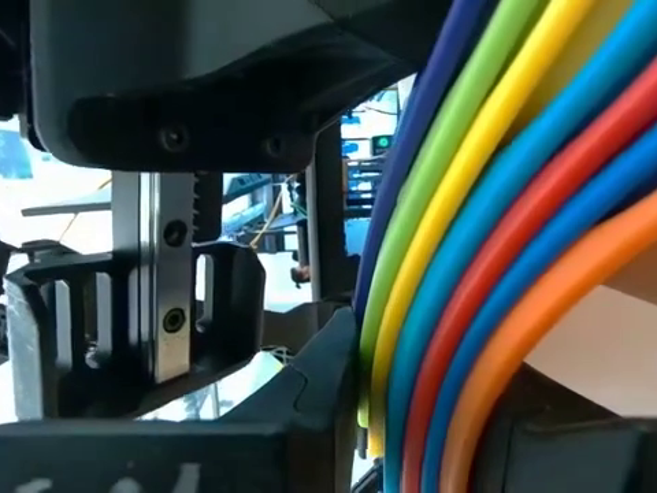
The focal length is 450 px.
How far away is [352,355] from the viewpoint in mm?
80

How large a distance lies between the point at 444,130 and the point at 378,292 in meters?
0.029

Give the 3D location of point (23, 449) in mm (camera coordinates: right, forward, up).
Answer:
(-24, 35, -16)

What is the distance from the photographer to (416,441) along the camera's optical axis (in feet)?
0.252

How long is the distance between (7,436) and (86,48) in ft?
0.225

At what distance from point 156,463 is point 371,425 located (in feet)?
0.183

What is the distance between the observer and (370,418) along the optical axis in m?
0.083

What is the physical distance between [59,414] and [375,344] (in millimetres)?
98

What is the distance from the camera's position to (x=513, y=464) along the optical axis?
0.061m

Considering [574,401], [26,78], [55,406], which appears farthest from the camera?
[55,406]

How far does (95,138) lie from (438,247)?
0.219 feet

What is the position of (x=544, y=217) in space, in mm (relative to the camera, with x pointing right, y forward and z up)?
(28, 55, 4)

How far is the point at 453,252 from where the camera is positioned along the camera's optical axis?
0.209 feet

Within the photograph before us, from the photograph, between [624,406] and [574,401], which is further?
[624,406]

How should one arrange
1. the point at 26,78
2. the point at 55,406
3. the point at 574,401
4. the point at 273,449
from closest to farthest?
the point at 273,449, the point at 574,401, the point at 26,78, the point at 55,406

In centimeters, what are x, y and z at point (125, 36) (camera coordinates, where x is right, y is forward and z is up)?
(-3.6, 8.0, 3.7)

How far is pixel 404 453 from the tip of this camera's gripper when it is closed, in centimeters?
3.5

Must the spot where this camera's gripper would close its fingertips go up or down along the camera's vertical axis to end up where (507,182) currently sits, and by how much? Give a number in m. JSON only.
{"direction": "up", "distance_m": 0.027}

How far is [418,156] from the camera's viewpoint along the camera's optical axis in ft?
0.217

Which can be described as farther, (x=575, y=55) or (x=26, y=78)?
(x=26, y=78)

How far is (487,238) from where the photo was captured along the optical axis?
6.1cm

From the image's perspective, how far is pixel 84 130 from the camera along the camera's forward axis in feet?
0.275

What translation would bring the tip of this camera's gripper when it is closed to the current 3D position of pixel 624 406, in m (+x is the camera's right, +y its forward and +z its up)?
(0.075, 0.022, -0.031)

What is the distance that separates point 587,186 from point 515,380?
0.033 m

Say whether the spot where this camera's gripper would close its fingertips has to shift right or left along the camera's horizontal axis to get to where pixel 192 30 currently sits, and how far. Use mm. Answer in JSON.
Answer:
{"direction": "left", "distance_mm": 41}

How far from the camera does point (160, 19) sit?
0.261ft

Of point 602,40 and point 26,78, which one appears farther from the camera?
point 26,78
